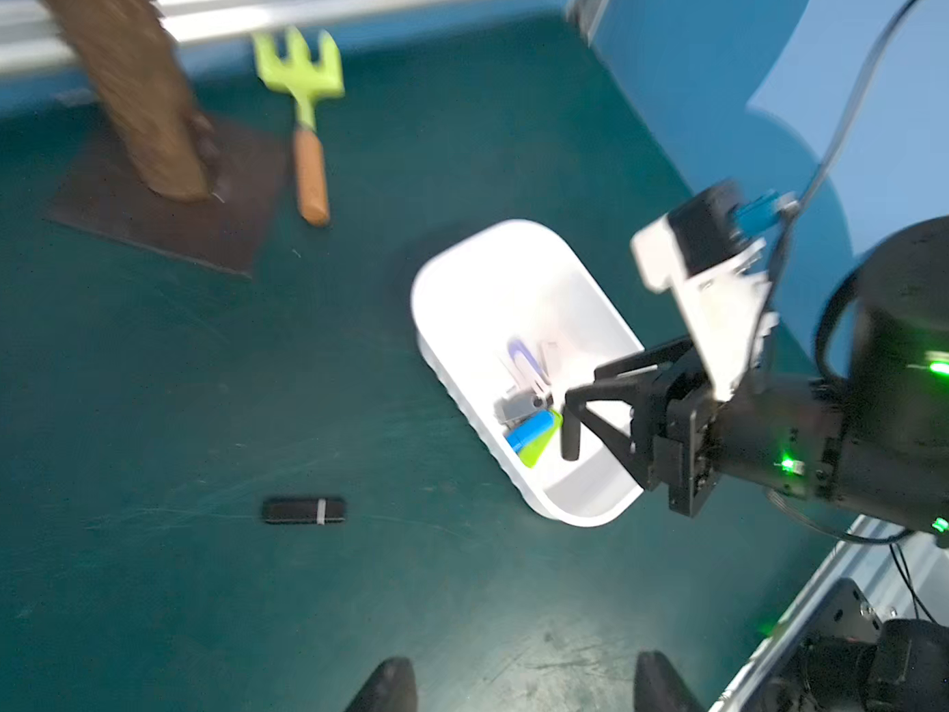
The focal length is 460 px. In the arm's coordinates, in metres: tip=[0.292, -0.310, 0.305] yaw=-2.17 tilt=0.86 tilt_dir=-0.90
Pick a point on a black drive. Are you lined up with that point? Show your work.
Black drive: pixel (305, 511)
Where the gripper would land, going straight down: (410, 580)
Error right in the picture ≈ -0.080 m
Error up in the picture ≈ 0.046 m
Picture right, in the arm's axes = (cos(yaw), sin(yaw)) = (cos(-2.17), sin(-2.17)) = (-0.564, -0.826)
Picture up, in the arm's axes = (-sin(yaw), cos(yaw)) = (0.826, -0.564)
Move = error right × picture right + error up × picture up = -0.080 × (-0.564, -0.826) + 0.046 × (0.826, -0.564) = (0.083, 0.040) m
Target = tip + move = (0.292, -0.310) + (0.083, 0.040) = (0.375, -0.270) m
Length of the move = √(0.083² + 0.040²) = 0.092 m
Lined up (within 0.02 m)? 0.092 ≥ 0.02, so no
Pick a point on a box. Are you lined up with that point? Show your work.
Box: pixel (484, 275)
Where the gripper would land, going straight down: (410, 580)
Error right in the picture ≈ 0.047 m
Error up in the picture ≈ 0.255 m
Picture right, in the arm's axes = (cos(yaw), sin(yaw)) = (cos(-2.17), sin(-2.17)) = (-0.564, -0.826)
Picture up, in the arm's axes = (-sin(yaw), cos(yaw)) = (0.826, -0.564)
Move = error right × picture right + error up × picture up = 0.047 × (-0.564, -0.826) + 0.255 × (0.826, -0.564) = (0.184, -0.183) m
Target = tip + move = (0.292, -0.310) + (0.184, -0.183) = (0.476, -0.493) m
Length of the move = √(0.184² + (-0.183)²) = 0.260 m
Lined up (within 0.02 m)? 0.260 ≥ 0.02, so no
